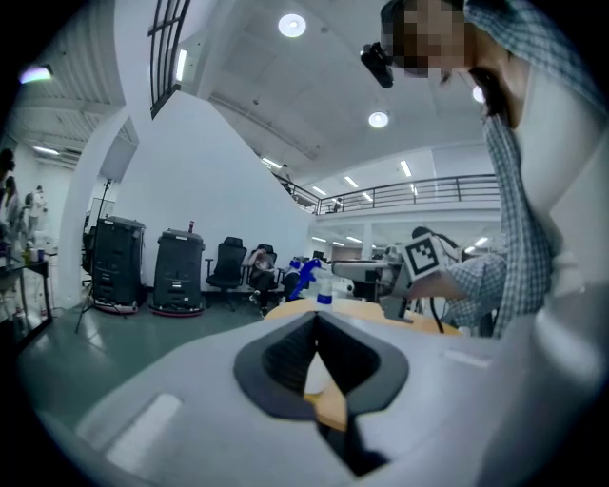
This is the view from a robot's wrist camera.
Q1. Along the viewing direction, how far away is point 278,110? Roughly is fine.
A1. 320 centimetres

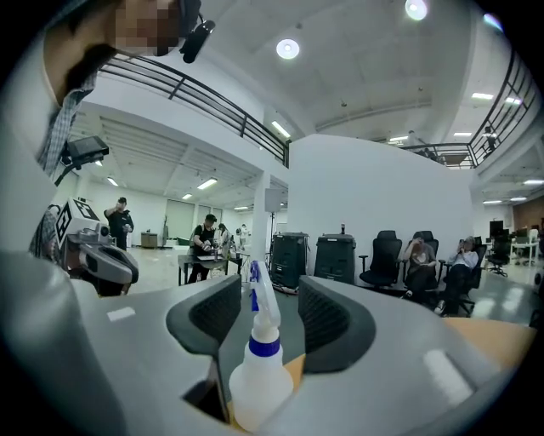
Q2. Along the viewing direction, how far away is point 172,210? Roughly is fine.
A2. 482 centimetres

